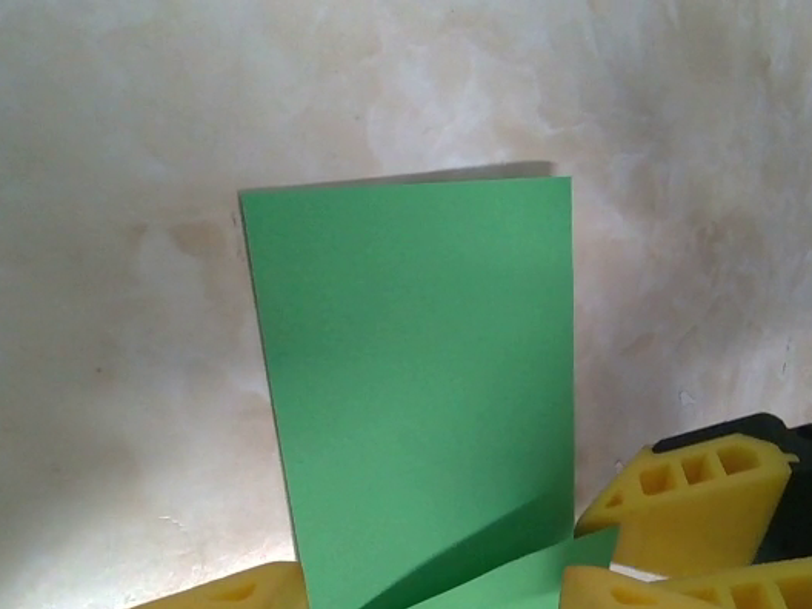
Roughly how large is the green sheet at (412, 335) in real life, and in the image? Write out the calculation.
Real size ≈ 10.8 cm
Opposite edges: (405, 185), (426, 598)
Size in the image = √((426 − 405)² + (598 − 185)²) = 414 px
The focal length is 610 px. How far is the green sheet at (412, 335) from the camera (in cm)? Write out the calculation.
Distance from the camera = focal length × real size ÷ size in the image = 610 × 10.8 ÷ 414 = 15.9 cm
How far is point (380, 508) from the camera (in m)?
0.150
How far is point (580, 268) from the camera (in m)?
0.194
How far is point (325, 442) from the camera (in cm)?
13.7
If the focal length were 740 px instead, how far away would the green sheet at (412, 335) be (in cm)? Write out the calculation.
Distance from the camera = focal length × real size ÷ size in the image = 740 × 10.8 ÷ 414 = 19.3 cm
